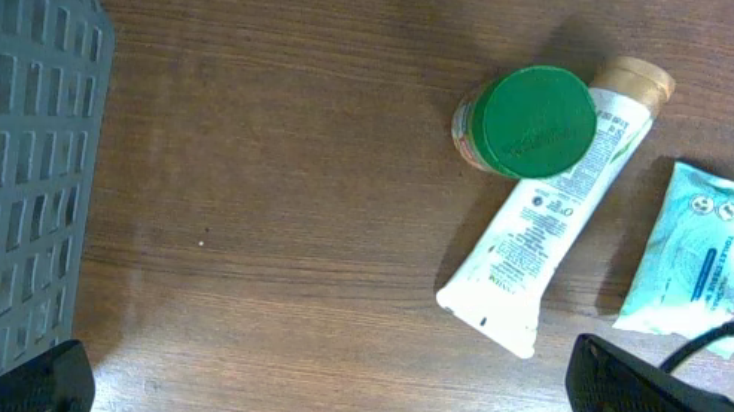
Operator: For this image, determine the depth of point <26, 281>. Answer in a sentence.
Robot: The depth is 27.0 centimetres.
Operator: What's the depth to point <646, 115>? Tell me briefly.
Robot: Approximately 32.1 centimetres.
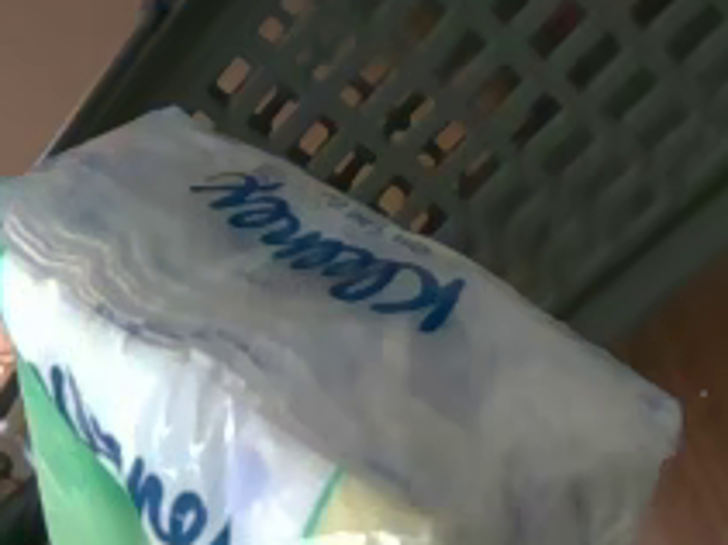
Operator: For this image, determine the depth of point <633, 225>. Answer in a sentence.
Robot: The depth is 54.3 centimetres.
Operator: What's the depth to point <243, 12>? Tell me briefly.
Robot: Approximately 47.4 centimetres.
